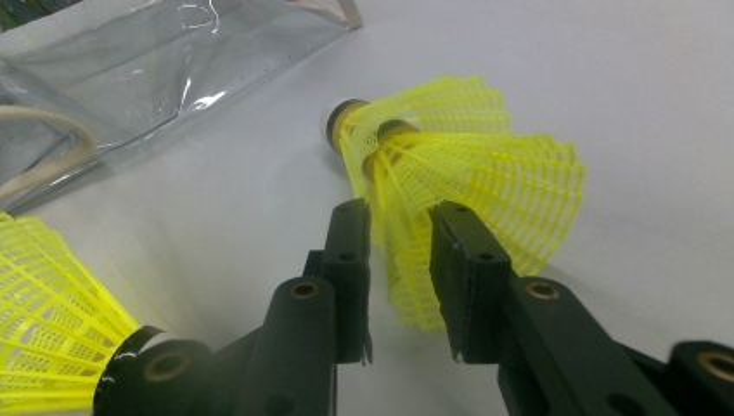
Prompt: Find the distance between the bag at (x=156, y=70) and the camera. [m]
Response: Maybe 0.259 m.

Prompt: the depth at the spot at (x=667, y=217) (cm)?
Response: Maybe 13.6 cm.

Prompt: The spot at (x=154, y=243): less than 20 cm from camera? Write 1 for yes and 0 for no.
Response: 1

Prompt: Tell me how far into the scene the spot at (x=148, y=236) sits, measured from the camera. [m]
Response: Somewhere near 0.168 m.

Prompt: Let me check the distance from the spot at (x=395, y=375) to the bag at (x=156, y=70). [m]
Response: My estimate is 0.257 m.

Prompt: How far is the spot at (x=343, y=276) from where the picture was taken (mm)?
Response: 74 mm.

